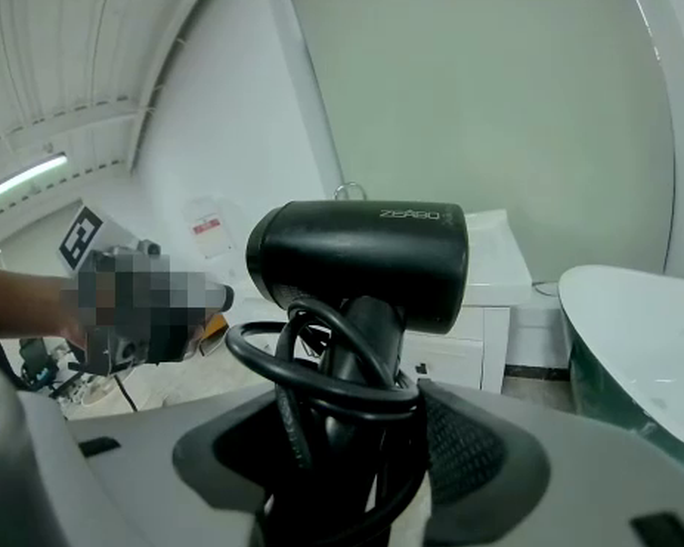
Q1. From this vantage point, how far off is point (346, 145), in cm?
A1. 99.3 cm

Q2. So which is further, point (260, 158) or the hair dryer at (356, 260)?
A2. point (260, 158)

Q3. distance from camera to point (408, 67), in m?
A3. 0.677 m

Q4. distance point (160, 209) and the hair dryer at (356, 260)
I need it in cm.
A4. 348.0 cm

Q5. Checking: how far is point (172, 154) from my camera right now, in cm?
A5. 173.9 cm

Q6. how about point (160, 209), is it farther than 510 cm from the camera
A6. no

